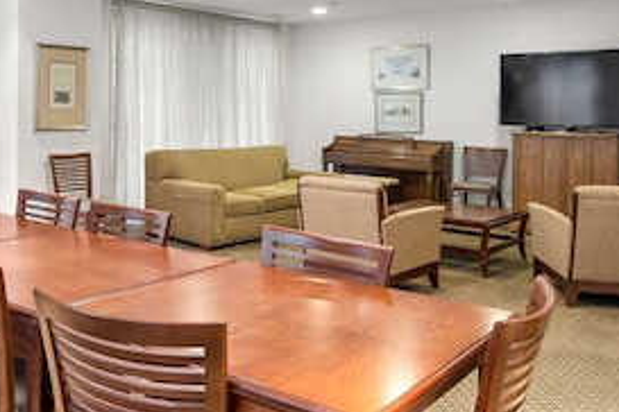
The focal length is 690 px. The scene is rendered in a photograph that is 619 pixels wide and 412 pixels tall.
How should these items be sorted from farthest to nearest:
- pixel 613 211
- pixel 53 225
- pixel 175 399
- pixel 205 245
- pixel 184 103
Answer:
pixel 184 103 → pixel 205 245 → pixel 613 211 → pixel 53 225 → pixel 175 399

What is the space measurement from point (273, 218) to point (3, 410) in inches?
213

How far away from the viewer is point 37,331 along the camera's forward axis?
72.0 inches

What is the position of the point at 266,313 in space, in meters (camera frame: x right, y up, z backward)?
(-0.14, -0.30, -2.03)

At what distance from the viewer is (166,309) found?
2.01 metres

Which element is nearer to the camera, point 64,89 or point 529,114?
point 64,89

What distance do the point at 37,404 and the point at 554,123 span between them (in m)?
6.91

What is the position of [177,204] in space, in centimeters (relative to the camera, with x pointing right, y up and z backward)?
(-128, 1, -663)

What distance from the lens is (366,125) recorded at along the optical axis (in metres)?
9.25

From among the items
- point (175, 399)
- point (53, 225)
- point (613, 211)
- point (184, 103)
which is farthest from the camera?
point (184, 103)

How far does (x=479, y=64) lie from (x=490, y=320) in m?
6.80

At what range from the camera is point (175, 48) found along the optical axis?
772 centimetres

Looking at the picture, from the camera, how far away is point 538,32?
8128 mm

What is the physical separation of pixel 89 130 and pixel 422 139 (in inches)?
171

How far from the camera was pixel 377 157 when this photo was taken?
863 cm

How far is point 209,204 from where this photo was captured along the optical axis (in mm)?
6387

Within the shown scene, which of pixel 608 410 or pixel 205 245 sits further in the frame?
pixel 205 245

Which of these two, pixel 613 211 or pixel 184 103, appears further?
pixel 184 103

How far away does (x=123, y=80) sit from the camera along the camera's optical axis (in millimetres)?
7055

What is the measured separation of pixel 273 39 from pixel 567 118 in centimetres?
368

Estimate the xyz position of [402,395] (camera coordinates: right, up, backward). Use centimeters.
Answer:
(17, -38, -155)

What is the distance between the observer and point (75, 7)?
575 cm

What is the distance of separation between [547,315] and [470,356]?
0.78 feet
